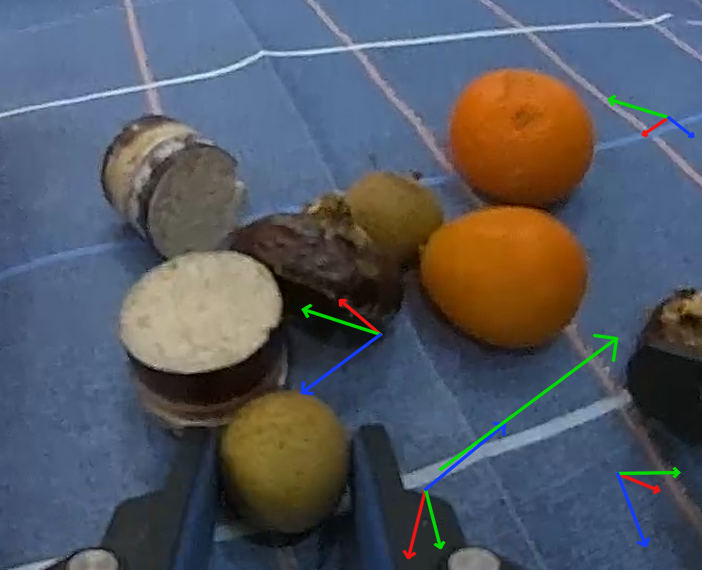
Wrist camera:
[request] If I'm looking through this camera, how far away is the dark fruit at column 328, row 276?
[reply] ~13.2 centimeters
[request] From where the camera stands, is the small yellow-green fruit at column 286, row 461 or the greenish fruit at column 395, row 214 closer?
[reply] the small yellow-green fruit
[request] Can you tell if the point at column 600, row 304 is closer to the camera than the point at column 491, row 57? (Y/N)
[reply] Y
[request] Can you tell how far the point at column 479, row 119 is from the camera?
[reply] ~18.2 centimeters
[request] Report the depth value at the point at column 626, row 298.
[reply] ~17.1 centimeters
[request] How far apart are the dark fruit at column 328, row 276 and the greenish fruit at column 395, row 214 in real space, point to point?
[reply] ~3.6 centimeters
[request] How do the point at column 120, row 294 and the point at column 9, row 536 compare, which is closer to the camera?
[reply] the point at column 9, row 536
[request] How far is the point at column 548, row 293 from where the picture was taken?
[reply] ~14.4 centimeters
